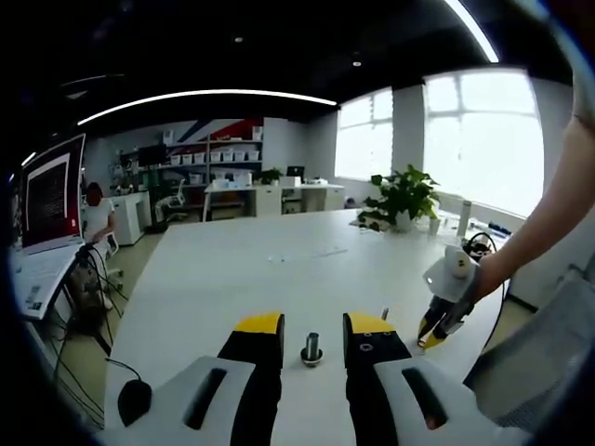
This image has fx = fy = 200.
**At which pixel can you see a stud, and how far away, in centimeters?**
column 311, row 348, 26.1 centimeters

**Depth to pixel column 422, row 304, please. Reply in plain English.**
Maybe 41.1 centimeters.

